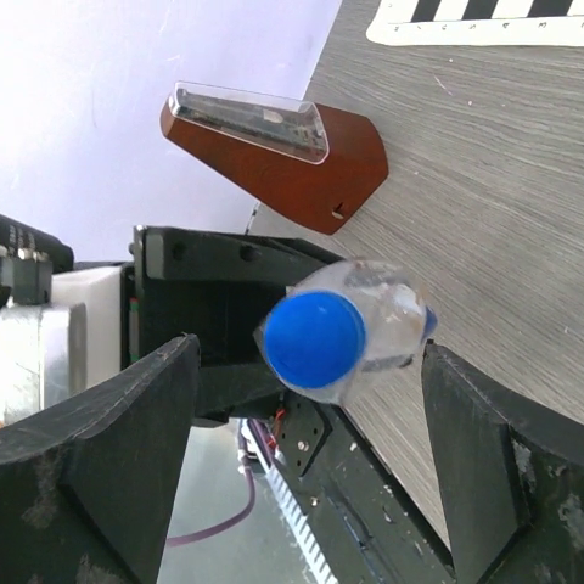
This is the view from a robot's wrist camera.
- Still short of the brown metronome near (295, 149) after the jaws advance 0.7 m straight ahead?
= nope
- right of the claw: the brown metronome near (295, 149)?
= nope
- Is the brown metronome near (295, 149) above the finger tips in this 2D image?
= yep
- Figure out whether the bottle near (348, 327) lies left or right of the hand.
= right
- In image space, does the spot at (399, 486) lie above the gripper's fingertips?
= nope
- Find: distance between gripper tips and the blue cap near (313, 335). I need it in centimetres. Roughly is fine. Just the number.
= 1
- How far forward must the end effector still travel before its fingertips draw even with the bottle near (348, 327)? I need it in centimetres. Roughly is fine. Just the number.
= 1
